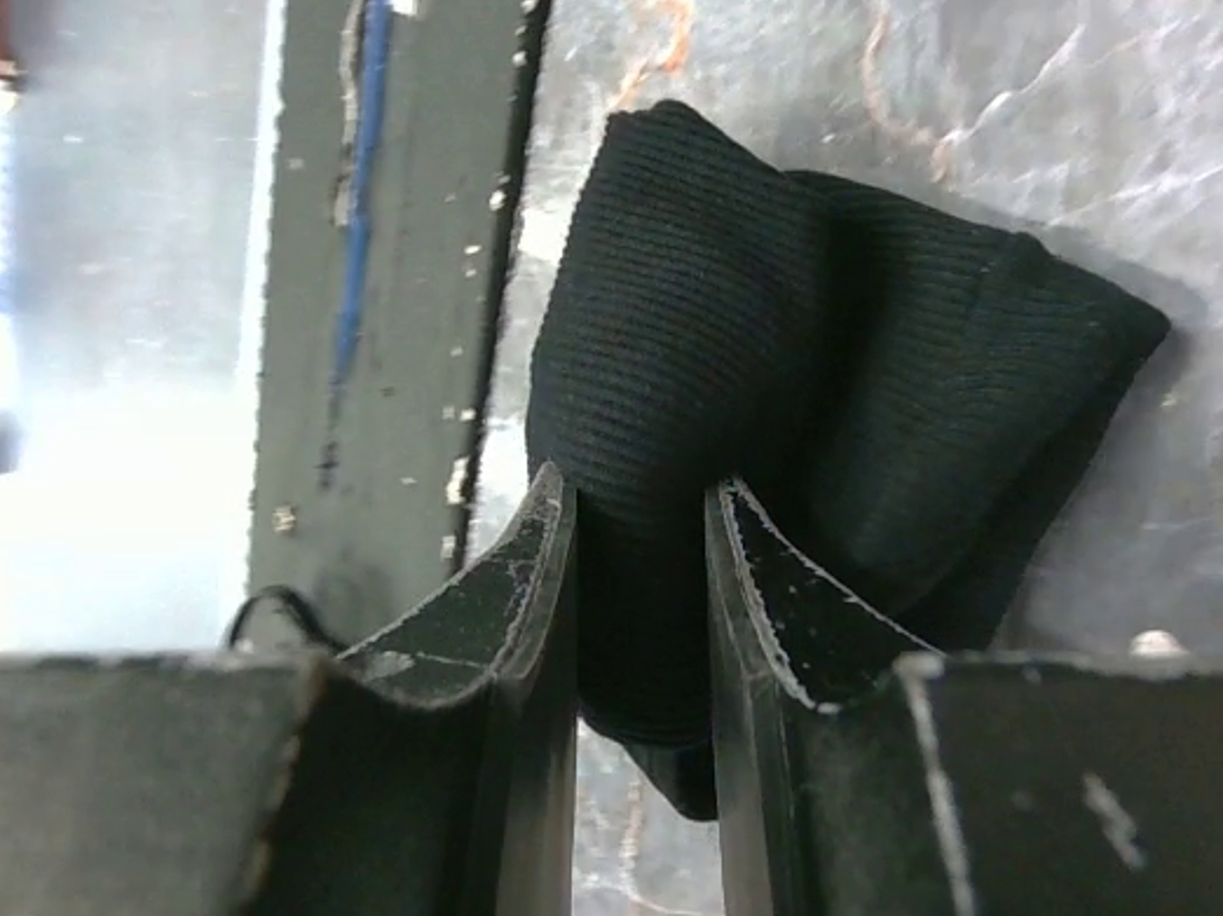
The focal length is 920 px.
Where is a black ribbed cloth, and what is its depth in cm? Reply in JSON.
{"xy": [907, 376], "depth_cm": 12.8}
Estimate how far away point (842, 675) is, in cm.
7.3
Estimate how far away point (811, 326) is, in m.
0.13
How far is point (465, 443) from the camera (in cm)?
22.9
